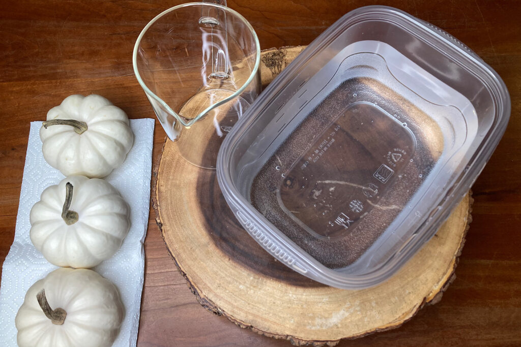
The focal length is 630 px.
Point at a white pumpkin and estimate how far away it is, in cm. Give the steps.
Location: (79, 221)
Edge pixels: (31, 238), (127, 206)
Span in pixels = sqrt((127 - 31)^2 + (238 - 206)^2) = 101 px
Real span: about 8.0 cm
Distance from the camera = focal length * real span / span in pixels = 630 * 8.0 / 101 = 49.9 cm
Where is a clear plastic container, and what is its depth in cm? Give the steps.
Location: (363, 146)
Edge pixels: (261, 243), (467, 48)
Span in pixels = sqrt((467 - 261)^2 + (243 - 48)^2) = 284 px
Real span: about 23.6 cm
Distance from the camera = focal length * real span / span in pixels = 630 * 23.6 / 284 = 52.4 cm
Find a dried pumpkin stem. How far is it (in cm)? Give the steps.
Location: (67, 122)
Edge pixels: (44, 122), (86, 127)
Span in pixels = sqrt((86 - 44)^2 + (127 - 122)^2) = 42 px
Real span: about 3.5 cm
Distance from the camera = focal length * real span / span in pixels = 630 * 3.5 / 42 = 52.5 cm
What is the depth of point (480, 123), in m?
0.513
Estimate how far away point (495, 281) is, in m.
0.517
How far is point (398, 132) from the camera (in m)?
0.541
